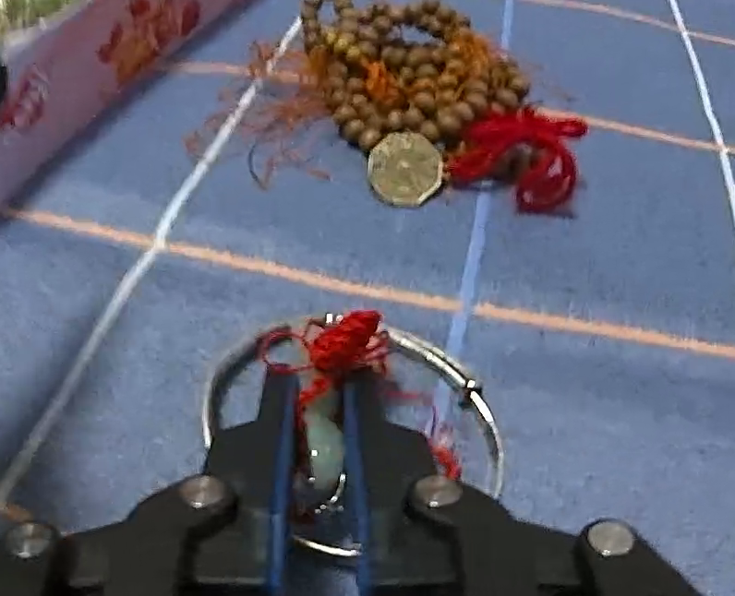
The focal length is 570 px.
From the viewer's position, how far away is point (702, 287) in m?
0.15

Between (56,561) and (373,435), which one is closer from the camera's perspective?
(56,561)

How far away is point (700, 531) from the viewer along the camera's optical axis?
4.31 inches

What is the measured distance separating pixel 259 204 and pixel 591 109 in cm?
12.8

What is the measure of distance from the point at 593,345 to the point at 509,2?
0.586ft

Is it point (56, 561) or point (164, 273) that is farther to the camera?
point (164, 273)

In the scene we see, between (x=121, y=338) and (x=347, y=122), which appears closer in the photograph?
(x=121, y=338)

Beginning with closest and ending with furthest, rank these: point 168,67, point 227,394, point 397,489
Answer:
point 397,489 < point 227,394 < point 168,67

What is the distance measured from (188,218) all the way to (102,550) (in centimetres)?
11.5

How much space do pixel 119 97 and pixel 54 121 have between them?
34 millimetres

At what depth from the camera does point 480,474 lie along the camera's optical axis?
0.12m

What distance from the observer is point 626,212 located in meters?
0.17

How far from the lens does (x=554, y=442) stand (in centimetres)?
12.7

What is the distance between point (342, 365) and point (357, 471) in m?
0.03

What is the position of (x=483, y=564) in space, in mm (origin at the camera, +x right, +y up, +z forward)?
(15, -34, 66)

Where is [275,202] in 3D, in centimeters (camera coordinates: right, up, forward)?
(-2.8, 2.9, 16.9)

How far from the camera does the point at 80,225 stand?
0.539 ft

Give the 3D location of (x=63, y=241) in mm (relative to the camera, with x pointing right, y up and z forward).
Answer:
(-96, 16, 160)

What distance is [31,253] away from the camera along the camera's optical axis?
0.16 metres

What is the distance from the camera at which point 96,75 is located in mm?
185

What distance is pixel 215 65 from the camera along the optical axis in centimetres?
21.1

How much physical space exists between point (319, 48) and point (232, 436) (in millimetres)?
155

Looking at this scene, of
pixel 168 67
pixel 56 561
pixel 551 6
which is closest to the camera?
pixel 56 561
